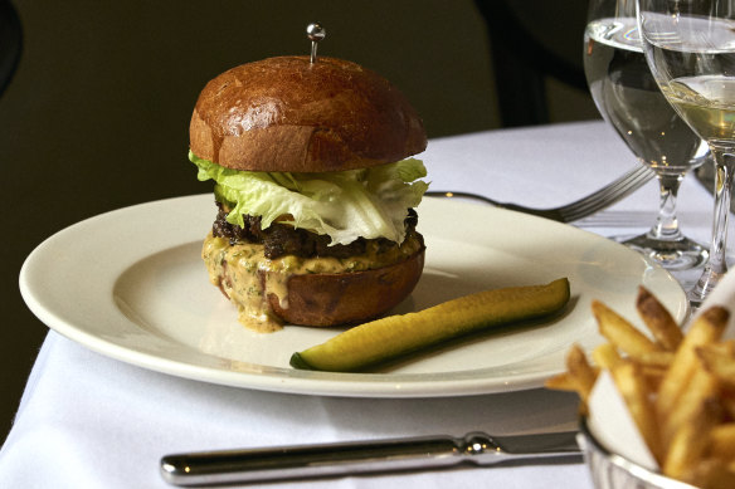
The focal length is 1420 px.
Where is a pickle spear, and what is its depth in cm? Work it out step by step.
Location: (432, 326)
Endpoints: (291, 363), (568, 288)
Apparent size = √((568 − 291)² + (363 − 288)²) = 287 px
Real size ≈ 11.8 cm
Distance = focal length × real size ÷ apparent size = 1420 × 11.8 ÷ 287 = 58.4 cm
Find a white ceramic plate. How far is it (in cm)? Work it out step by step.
Location: (207, 341)
Endpoints: (25, 296), (685, 301)
Apparent size = √((685 − 25)² + (301 − 296)²) = 660 px
Real size ≈ 29.9 cm
Distance = focal length × real size ÷ apparent size = 1420 × 29.9 ÷ 660 = 64.3 cm
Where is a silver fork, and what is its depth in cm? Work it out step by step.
Location: (577, 205)
Endpoints: (428, 195), (655, 175)
Apparent size = √((655 − 428)² + (195 − 175)²) = 228 px
Real size ≈ 12.5 cm
Distance = focal length × real size ÷ apparent size = 1420 × 12.5 ÷ 228 = 77.9 cm
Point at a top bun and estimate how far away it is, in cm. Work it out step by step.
Location: (302, 117)
Endpoints: (191, 117), (420, 122)
Apparent size = √((420 − 191)² + (122 − 117)²) = 229 px
Real size ≈ 9.9 cm
Distance = focal length × real size ÷ apparent size = 1420 × 9.9 ÷ 229 = 61.4 cm
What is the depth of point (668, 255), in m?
0.721
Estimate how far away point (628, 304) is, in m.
0.624
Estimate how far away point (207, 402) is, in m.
0.537
